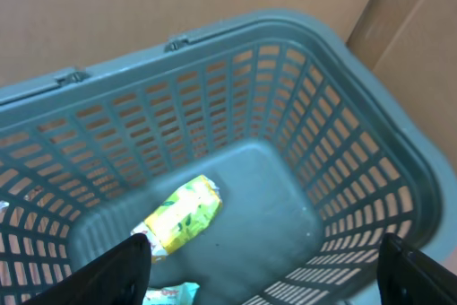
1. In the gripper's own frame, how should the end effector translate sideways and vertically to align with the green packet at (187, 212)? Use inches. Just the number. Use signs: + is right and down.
-4.2, 8.0
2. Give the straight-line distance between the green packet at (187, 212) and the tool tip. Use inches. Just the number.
14.1
